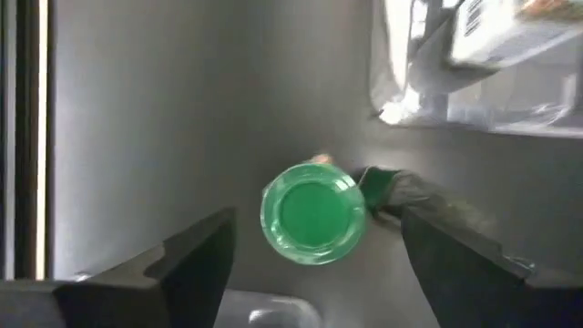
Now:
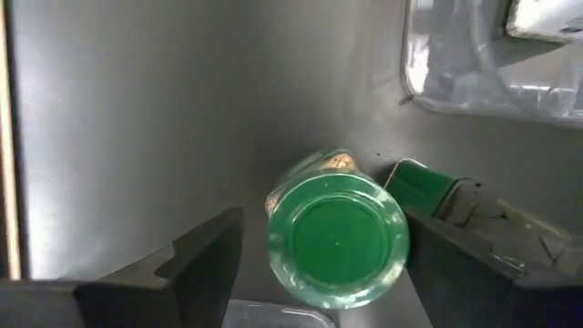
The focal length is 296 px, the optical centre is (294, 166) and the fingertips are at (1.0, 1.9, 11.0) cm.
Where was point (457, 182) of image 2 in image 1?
[396, 173]
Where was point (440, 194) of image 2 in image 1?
[385, 184]
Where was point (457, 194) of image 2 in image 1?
[395, 182]
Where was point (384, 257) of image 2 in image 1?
[345, 224]
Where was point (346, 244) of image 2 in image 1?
[318, 215]
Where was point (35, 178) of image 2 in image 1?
[60, 182]
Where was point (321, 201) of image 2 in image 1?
[300, 183]
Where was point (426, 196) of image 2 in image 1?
[381, 188]
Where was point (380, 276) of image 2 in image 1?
[341, 239]
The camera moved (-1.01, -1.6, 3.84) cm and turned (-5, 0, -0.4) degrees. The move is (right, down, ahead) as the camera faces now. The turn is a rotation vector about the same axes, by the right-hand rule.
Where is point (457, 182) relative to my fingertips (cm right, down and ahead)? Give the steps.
In image 1: (396, 173)
Lens distortion: small
Without the rotation = (396, 173) rotated by (5, 0, 0.4) degrees = (396, 148)
Disparity in x = 396 − 457 = -61 px
Pixels from centre = 396 − 294 = 102 px
Depth = (focal length × move right − pixels from centre × move ahead) / disparity = (296 × (-1.01) − 102 × 3.84) / (-61) = (-298.96 − 391.68) / (-61) = -690.64 / (-61) = 11.3 cm
Right of the camera = (x − centre x) × depth / focal length = (457 − 294) × 11.3 / 296 = 6.2 cm
Down from the camera = (y − centre y) × depth / focal length = (182 − 166) × 11.3 / 296 = 0.6 cm
Offset = (right, down, depth) − fingertips = (6.2, 0.6, 11.3) − (1.0, 1.9, 11.0) = (5.2, -1.3, 0.3) cm
Would the fingertips close on that exact spot? no
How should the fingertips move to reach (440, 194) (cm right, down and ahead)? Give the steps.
In image 1: (385, 184)
Lens distortion: small
Without the rotation = (385, 184) rotated by (5, 0, 0.4) degrees = (385, 159)
Disparity in x = 385 − 440 = -55 px
Pixels from centre = 385 − 294 = 91 px
Depth = (focal length × move right − pixels from centre × move ahead) / disparity = (296 × (-1.01) − 91 × 3.84) / (-55) = (-298.96 − 349.44) / (-55) = -648.4 / (-55) = 11.8 cm
Right of the camera = (x − centre x) × depth / focal length = (440 − 294) × 11.8 / 296 = 5.8 cm
Down from the camera = (y − centre y) × depth / focal length = (194 − 166) × 11.8 / 296 = 1.1 cm
Offset = (right, down, depth) − fingertips = (5.8, 1.1, 11.8) − (1.0, 1.9, 11.0) = (4.8, -0.8, 0.8) cm
Would the fingertips close on that exact spot? maybe
